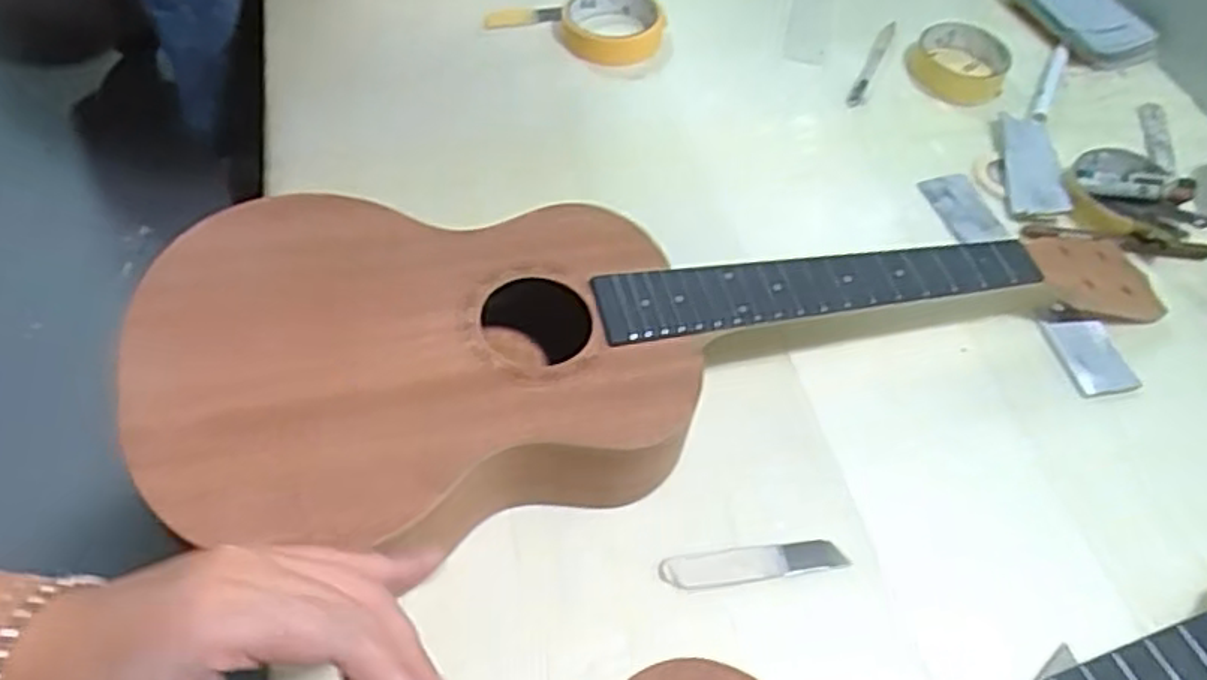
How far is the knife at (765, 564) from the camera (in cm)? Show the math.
Edges: (660, 576), (841, 553)
Actual size across the view ≈ 10.2 cm
Apparent size = √((841 − 660)² + (576 − 553)²) = 182 px
Focal length ≈ 880 px
Distance from the camera = focal length × actual size ÷ apparent size = 880 × 10.2 ÷ 182 = 49.3 cm
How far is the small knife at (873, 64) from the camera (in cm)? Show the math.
Edges: (893, 21), (850, 107)
Actual size across the view ≈ 8.2 cm
Apparent size = √((893 − 850)² + (107 − 21)²) = 96 px
Distance from the camera = focal length × actual size ÷ apparent size = 880 × 8.2 ÷ 96 = 75.2 cm
